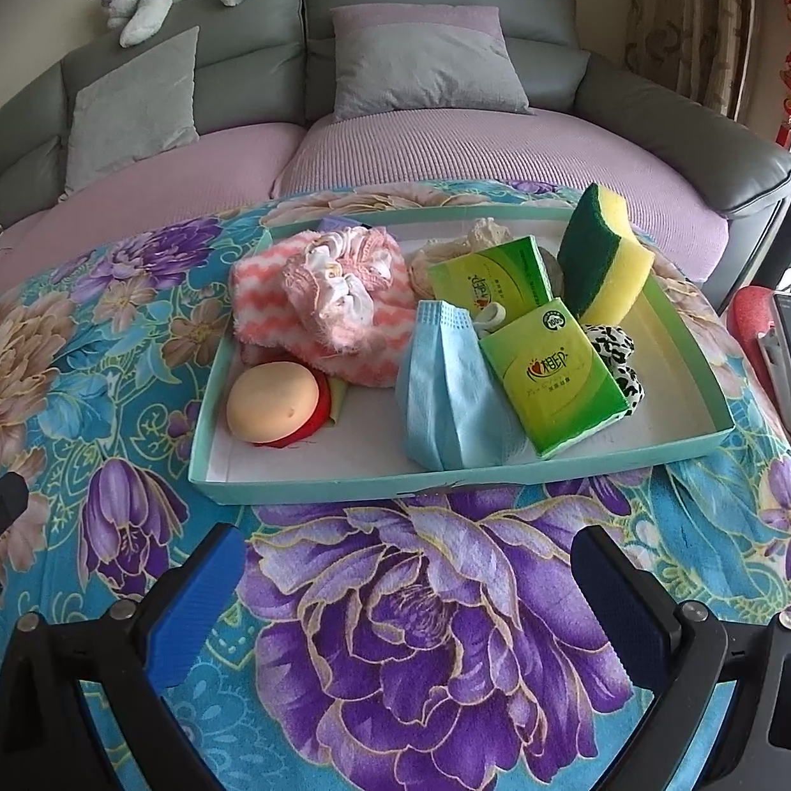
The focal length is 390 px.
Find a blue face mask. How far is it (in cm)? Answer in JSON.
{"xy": [459, 417], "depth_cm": 17.3}
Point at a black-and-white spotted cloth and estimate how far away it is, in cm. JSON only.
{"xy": [612, 343], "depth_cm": 17.9}
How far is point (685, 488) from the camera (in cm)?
17.9
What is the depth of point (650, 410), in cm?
20.3
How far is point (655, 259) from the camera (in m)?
0.298
